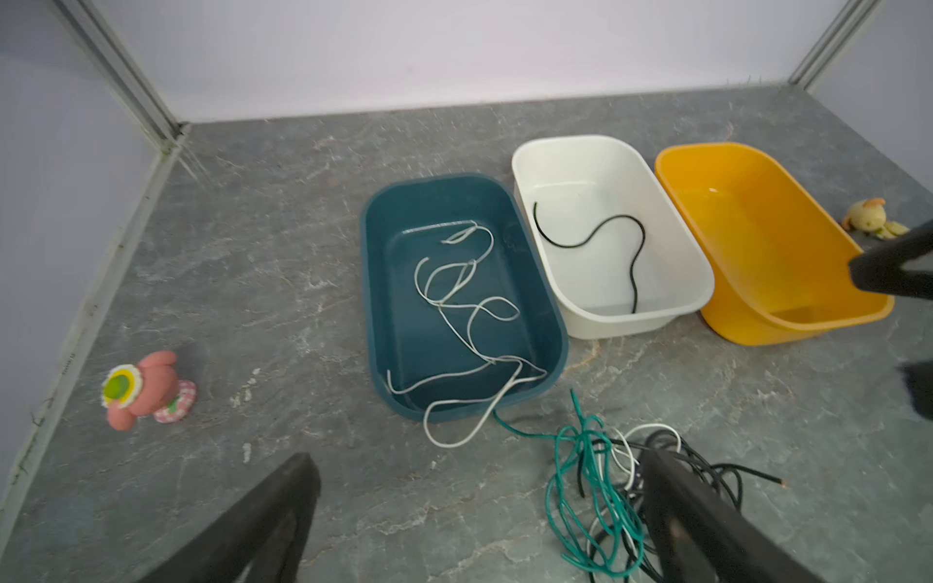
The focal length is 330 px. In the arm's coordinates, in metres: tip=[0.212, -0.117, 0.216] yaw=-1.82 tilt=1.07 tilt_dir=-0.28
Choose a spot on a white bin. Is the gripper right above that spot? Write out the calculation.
White bin: pixel (588, 179)
Going straight down, the gripper lands at: (455, 509)
Offset right in the picture ≈ 0.175 m
Offset up in the picture ≈ 0.362 m
Picture right, in the arm's axes = (cos(yaw), sin(yaw)) = (cos(-1.82), sin(-1.82)) = (-0.247, -0.969)
Picture up, in the arm's axes = (-sin(yaw), cos(yaw)) = (0.969, -0.247)
Move = offset right × picture right + offset up × picture up = 0.175 × (-0.247, -0.969) + 0.362 × (0.969, -0.247) = (0.308, -0.259) m
New position = tip + move = (0.212, -0.117) + (0.308, -0.259) = (0.520, -0.376) m
Distance to move = √(0.308² + (-0.259)²) = 0.402 m
Lined up (within 0.02 m)? 0.402 ≥ 0.02, so no
